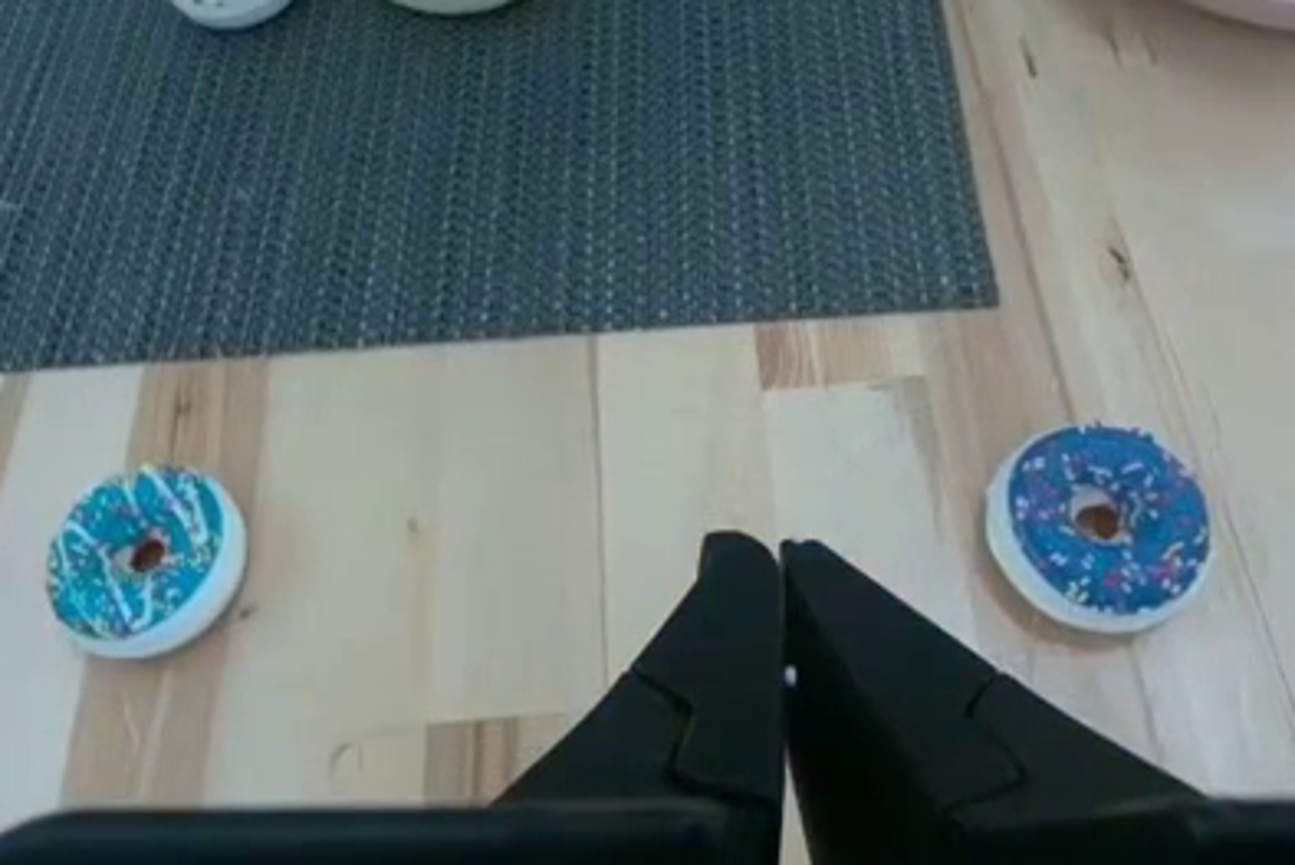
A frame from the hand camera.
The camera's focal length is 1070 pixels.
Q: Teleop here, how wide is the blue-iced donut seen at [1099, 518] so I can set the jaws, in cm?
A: 4.8 centimetres
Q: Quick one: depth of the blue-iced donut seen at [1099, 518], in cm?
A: 24.4 centimetres
